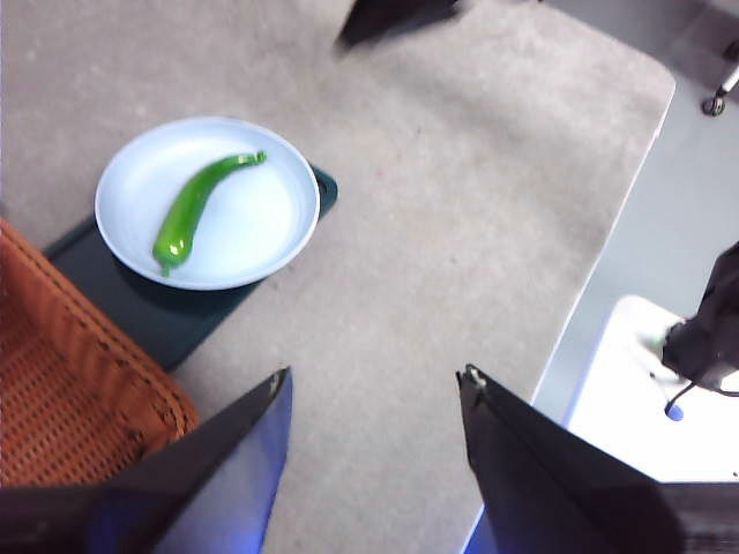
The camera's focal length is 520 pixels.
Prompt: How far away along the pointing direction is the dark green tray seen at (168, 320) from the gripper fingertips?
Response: ~11.7 inches

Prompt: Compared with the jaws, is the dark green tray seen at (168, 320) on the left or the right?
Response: left

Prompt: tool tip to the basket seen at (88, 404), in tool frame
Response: left 8.7 inches, down 6.3 inches, forward 8.9 inches

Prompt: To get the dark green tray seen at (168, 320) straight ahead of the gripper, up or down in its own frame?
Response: down

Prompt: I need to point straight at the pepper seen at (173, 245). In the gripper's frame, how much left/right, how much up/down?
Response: left 7.2 inches, down 2.6 inches

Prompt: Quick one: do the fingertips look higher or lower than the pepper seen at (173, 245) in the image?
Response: lower

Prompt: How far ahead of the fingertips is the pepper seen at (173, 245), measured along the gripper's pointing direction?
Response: ~13.1 inches

